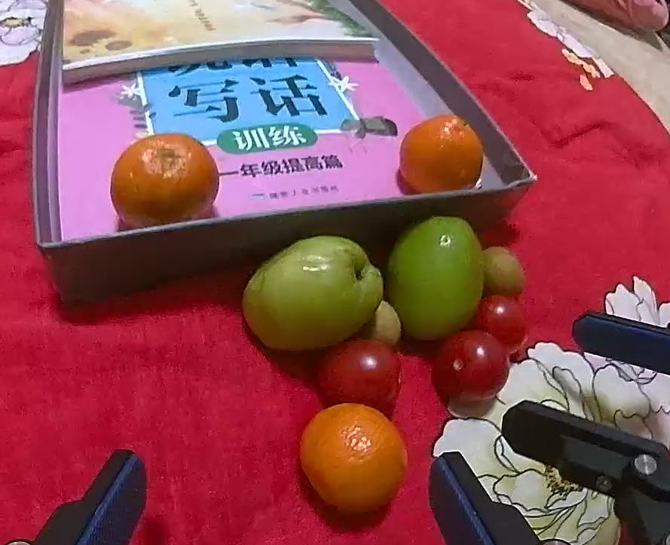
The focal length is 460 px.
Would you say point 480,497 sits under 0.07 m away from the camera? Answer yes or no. No.
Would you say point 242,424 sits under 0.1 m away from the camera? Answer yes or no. No.
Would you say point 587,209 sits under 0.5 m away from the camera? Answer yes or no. Yes.
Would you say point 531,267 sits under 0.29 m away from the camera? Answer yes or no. Yes.
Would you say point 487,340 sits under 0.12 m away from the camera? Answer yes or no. No.
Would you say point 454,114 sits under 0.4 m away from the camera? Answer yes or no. Yes.
